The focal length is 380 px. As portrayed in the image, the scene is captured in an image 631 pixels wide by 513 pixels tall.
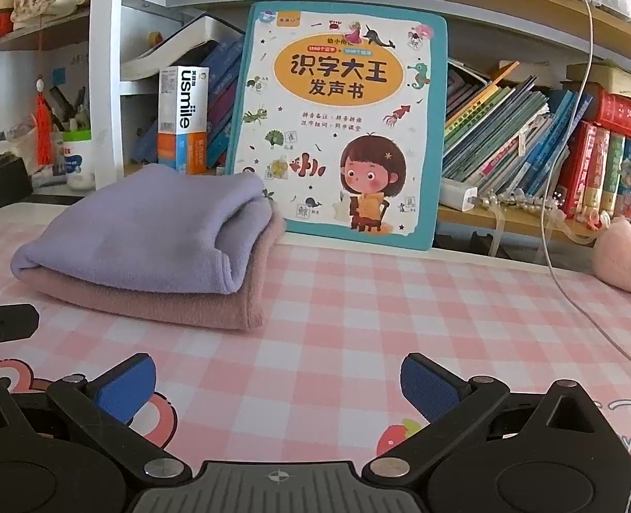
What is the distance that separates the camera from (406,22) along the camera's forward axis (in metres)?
0.383

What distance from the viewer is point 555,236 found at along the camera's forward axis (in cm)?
40.6

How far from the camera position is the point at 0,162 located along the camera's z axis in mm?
464

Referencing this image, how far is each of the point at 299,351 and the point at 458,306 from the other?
14.4cm

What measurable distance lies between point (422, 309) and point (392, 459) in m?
0.244

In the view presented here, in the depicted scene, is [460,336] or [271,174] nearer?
[460,336]

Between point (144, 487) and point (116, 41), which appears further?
point (116, 41)

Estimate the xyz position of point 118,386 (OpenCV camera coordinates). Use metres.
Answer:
(-0.051, 0.034, 0.087)

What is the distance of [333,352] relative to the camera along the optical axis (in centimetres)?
23.7

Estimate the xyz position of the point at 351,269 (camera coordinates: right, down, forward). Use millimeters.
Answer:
(33, 12, 348)

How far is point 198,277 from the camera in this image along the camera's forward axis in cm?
21.8

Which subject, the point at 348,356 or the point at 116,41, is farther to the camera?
the point at 116,41

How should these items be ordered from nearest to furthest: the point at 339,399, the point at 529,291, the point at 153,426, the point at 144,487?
the point at 144,487 < the point at 153,426 < the point at 339,399 < the point at 529,291

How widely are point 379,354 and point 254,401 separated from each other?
3.46 inches

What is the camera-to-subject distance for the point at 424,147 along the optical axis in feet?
1.305

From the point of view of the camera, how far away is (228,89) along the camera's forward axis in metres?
0.471

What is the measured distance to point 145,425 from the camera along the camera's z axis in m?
0.164

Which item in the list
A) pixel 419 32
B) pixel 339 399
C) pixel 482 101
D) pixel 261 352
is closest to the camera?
pixel 339 399

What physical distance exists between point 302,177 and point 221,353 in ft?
0.800

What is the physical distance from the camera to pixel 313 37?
1.304ft

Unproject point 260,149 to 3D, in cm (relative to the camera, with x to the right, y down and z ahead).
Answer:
(-6.1, -12.0, 41.8)

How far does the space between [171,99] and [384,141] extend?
26.0cm

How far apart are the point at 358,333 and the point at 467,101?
333 mm
